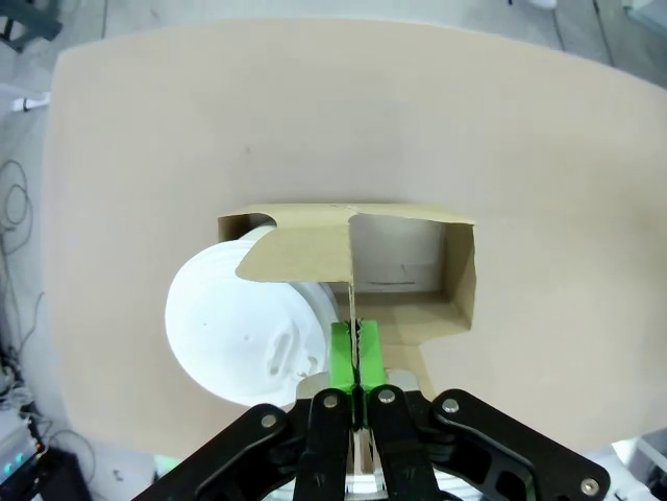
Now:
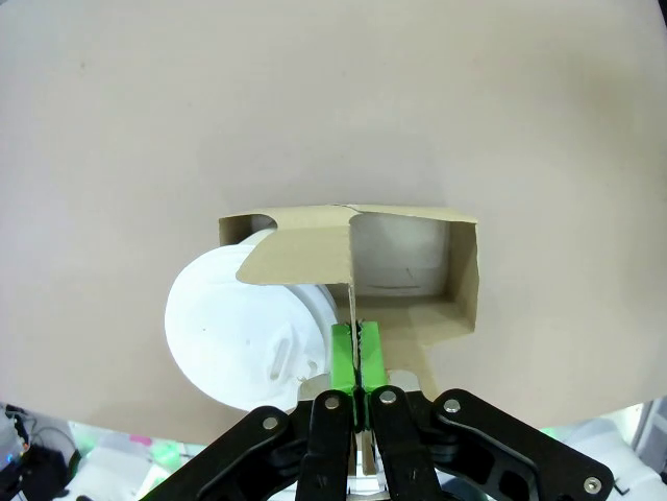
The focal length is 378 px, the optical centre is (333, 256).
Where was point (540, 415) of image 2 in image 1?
[574, 444]
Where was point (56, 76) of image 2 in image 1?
[204, 149]
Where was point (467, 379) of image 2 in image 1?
[533, 421]
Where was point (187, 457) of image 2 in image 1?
hidden
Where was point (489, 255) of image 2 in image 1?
[560, 340]
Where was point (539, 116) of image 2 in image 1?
[605, 242]
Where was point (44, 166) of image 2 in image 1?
[193, 240]
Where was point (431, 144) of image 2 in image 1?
[537, 264]
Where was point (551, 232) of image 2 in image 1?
[600, 323]
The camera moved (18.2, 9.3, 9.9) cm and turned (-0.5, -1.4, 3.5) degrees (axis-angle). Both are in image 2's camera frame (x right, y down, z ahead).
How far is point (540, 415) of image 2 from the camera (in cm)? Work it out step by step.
Match in image 1: (574, 444)
Lens distortion: too large to triangulate
Depth by eye ≈ 36.5 cm
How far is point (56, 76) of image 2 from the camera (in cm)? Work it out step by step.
Match in image 1: (204, 149)
Lens distortion: too large to triangulate
Depth by eye ≈ 33.1 cm
